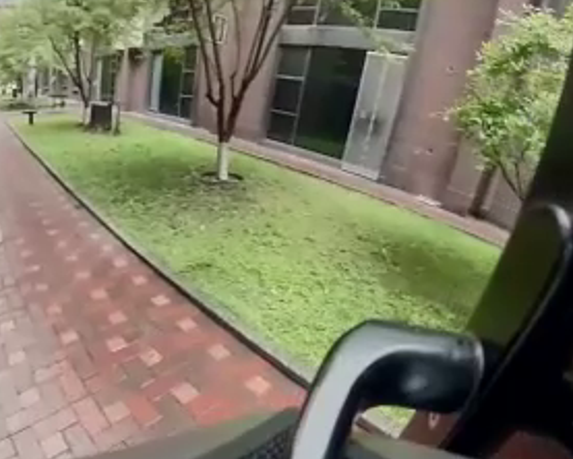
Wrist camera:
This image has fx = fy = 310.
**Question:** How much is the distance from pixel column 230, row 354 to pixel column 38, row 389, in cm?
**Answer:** 93 cm

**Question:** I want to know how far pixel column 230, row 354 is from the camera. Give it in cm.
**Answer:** 150 cm

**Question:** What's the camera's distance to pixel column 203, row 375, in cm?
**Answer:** 135 cm

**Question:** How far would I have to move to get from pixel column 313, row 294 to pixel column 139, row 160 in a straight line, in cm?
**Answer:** 397 cm

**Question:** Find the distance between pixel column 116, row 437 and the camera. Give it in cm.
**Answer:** 98 cm

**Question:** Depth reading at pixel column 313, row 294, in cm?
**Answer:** 208 cm

